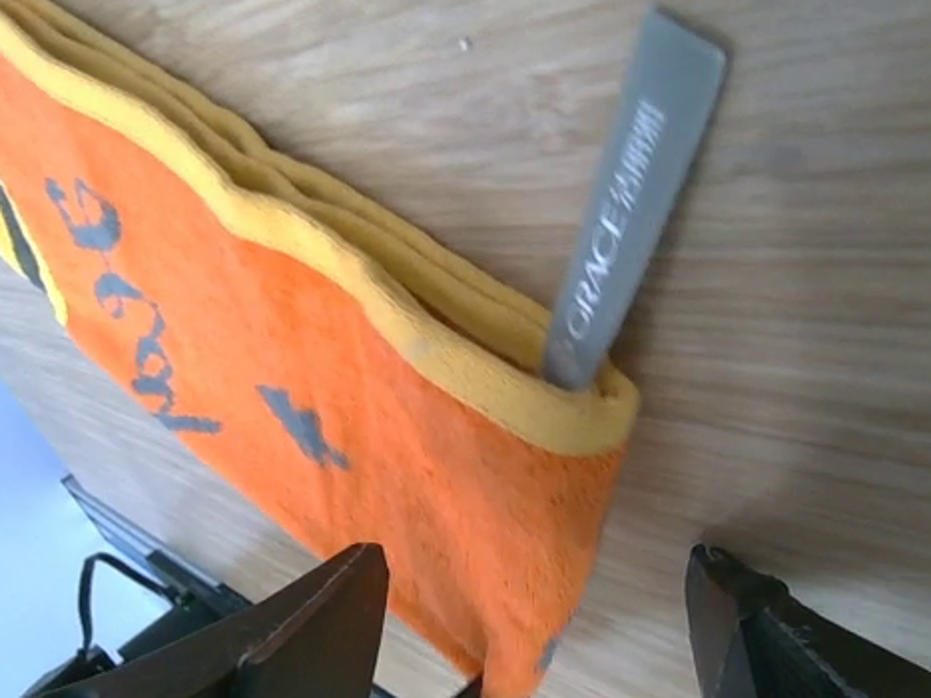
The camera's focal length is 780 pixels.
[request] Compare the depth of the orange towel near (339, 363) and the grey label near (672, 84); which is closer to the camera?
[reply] the grey label
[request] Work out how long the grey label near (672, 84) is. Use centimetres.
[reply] 5.6 centimetres
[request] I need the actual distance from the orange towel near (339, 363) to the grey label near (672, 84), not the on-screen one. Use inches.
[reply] 4.0 inches
